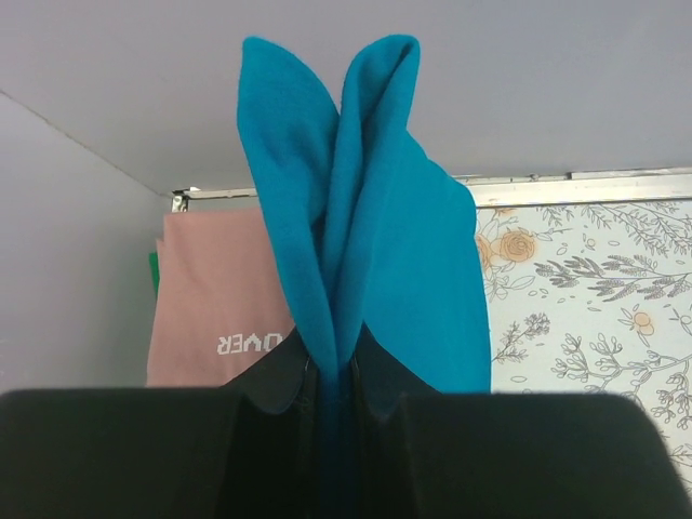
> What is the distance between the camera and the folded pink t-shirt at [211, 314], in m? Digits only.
0.314
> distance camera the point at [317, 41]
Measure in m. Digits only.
0.222
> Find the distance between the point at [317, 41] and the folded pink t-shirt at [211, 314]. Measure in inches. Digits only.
7.8
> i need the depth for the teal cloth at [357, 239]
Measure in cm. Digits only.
13.2
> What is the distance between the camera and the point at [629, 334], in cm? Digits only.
31.4
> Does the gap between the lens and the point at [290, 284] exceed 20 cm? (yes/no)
No.
